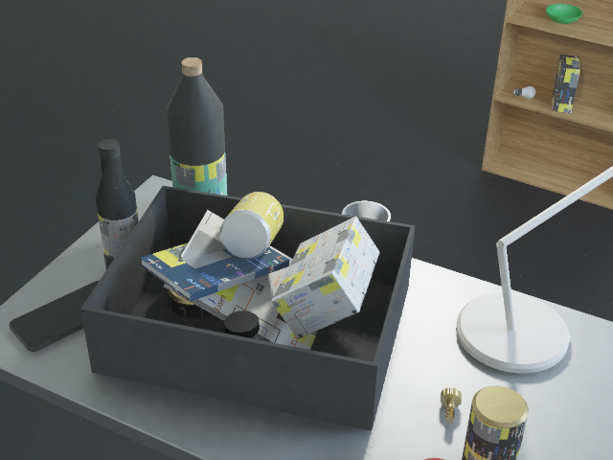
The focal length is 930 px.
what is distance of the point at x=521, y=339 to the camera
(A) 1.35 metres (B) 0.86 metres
A
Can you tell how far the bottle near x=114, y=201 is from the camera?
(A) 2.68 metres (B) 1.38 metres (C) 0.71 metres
B
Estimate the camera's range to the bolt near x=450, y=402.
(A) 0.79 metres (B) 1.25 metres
B
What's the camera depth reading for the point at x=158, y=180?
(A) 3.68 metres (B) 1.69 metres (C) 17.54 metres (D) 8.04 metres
B
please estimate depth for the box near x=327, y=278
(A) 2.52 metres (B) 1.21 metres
B
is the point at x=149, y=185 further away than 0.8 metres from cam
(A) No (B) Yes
B
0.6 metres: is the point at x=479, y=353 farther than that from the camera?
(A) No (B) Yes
B
